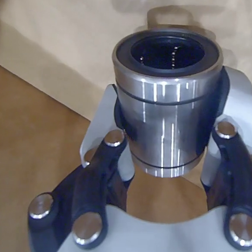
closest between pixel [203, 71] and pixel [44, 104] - Pixel [203, 71].
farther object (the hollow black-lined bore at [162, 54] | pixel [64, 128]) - Pixel [64, 128].
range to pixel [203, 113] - 9.3 centimeters.
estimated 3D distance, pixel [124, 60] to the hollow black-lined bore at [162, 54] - 2.7 centimeters.
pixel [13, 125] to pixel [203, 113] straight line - 13.6 centimeters.
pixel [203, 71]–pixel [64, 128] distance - 13.3 centimeters.
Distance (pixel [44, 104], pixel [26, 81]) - 2.3 centimeters.
